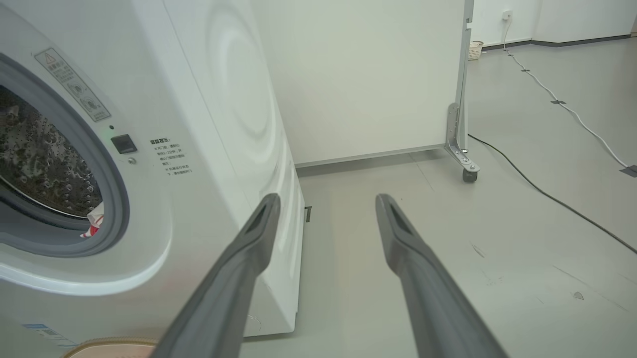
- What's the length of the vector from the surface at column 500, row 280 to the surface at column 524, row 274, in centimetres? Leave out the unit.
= 5.9
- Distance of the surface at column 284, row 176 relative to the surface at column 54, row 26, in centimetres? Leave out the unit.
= 47.7
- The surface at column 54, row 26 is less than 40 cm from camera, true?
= yep
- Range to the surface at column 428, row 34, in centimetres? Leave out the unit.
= 73.4
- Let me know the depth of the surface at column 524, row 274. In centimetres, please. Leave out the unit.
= 54.4
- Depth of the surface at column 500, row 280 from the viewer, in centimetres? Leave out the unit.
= 54.6
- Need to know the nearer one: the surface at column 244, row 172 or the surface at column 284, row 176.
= surface at column 244, row 172
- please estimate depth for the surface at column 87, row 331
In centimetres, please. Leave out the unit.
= 50.8
